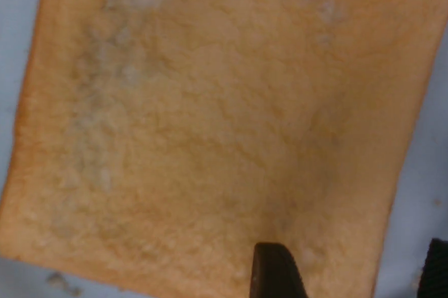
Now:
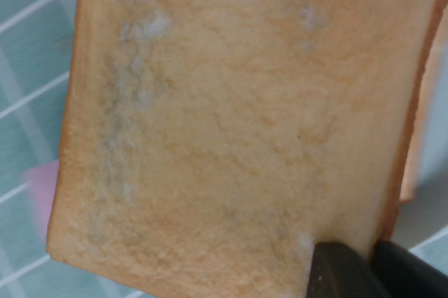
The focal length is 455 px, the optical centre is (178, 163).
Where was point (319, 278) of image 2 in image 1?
on the gripper
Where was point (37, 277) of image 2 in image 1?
out of view
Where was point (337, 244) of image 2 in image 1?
on the gripper
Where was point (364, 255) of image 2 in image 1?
on the gripper
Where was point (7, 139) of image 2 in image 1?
out of view
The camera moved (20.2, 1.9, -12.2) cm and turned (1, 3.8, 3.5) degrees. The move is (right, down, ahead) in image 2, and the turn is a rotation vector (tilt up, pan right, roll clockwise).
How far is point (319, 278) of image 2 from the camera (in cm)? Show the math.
In image 1: it moves with the camera, so can't triangulate
Depth by eye ≈ 10.6 cm
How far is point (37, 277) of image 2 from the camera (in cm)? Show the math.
In image 1: out of view, so can't triangulate
Depth by eye ≈ 25.2 cm
